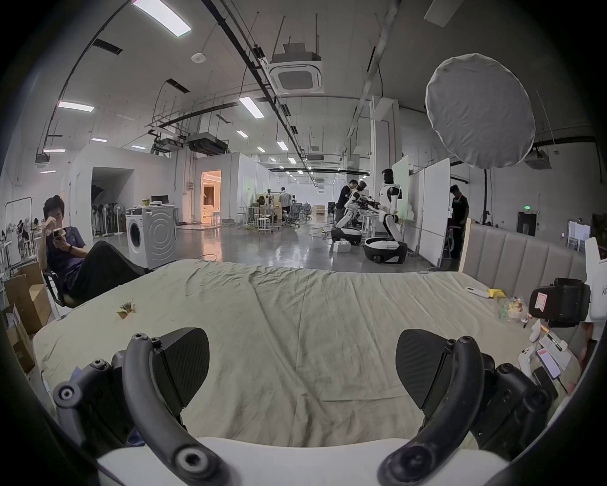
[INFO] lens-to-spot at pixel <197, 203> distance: 6.70 meters
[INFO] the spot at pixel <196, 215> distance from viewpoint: 6.75 meters
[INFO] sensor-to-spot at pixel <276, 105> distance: 4.47 meters
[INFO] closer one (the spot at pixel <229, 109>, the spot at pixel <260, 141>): the spot at pixel <229, 109>
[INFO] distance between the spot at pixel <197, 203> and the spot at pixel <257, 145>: 3.74 meters
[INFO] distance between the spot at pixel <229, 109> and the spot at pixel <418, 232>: 7.29 meters
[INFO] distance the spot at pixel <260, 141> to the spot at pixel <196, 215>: 4.27 meters
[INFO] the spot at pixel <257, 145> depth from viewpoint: 7.30 meters
